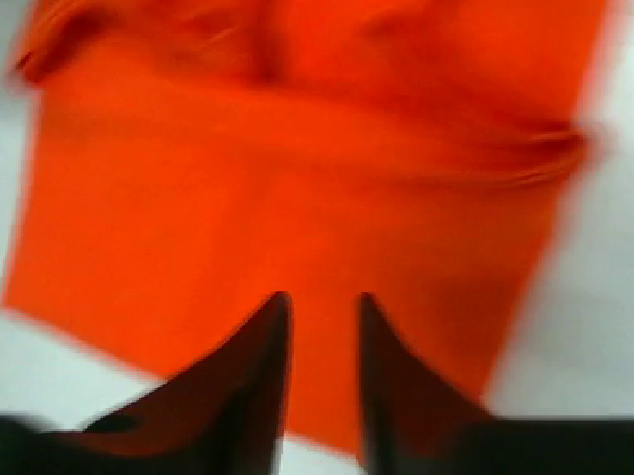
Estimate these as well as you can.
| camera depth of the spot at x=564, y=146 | 8.5 in |
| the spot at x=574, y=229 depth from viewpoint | 8.8 in |
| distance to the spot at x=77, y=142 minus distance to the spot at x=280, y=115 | 2.0 in |
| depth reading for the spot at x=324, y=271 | 10.1 in |
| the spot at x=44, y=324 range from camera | 13.2 in |
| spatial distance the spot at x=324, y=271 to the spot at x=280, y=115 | 2.5 in |
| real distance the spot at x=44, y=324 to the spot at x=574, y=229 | 10.3 in |
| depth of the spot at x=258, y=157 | 10.2 in |
